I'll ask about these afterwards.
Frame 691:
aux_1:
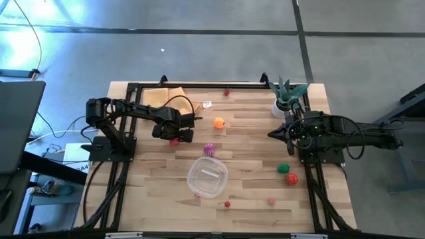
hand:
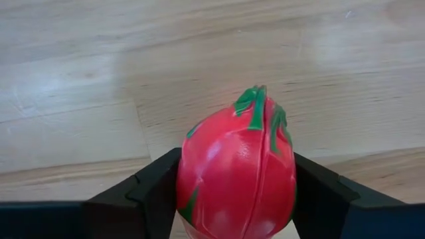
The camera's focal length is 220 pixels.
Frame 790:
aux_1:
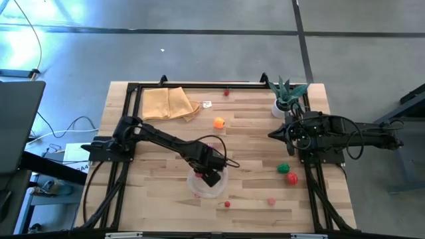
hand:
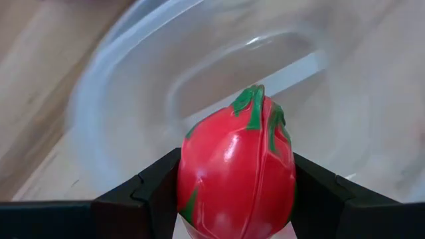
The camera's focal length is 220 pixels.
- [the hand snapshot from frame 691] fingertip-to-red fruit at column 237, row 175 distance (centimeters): 3.9
